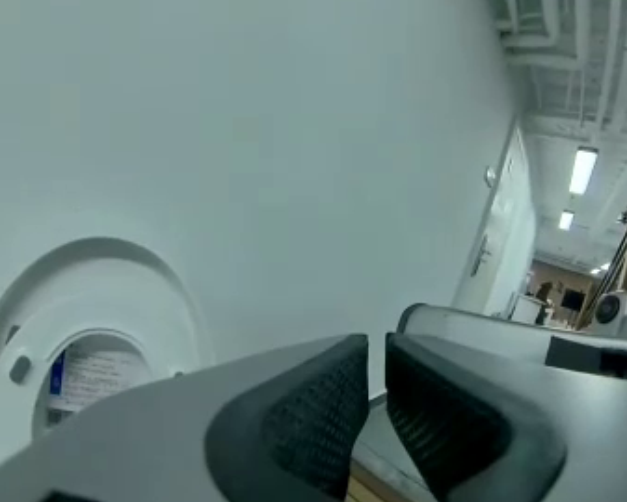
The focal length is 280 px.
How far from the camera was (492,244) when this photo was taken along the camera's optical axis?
1.983 meters

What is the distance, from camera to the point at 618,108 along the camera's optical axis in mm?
1090

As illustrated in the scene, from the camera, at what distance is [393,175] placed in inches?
34.41

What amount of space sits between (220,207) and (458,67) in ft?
3.629

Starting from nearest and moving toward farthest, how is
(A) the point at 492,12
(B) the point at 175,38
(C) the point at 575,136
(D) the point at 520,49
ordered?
(B) the point at 175,38, (A) the point at 492,12, (D) the point at 520,49, (C) the point at 575,136

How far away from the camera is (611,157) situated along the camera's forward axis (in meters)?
1.682

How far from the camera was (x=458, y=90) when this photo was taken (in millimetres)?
975

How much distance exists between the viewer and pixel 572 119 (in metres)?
1.490

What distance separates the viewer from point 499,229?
2.039 meters

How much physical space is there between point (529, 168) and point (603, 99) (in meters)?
1.390

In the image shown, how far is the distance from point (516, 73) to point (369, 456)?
242.4 centimetres

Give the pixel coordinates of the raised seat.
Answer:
[80,361]

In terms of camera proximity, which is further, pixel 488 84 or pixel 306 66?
pixel 488 84

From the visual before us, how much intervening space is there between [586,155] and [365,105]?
102.73 inches

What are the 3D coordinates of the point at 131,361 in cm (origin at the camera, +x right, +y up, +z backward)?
(-30.6, -19.0, -44.8)

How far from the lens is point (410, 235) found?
107.5cm

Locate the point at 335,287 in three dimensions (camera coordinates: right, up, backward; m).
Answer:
(0.066, -0.112, -0.871)

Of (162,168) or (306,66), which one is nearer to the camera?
(162,168)
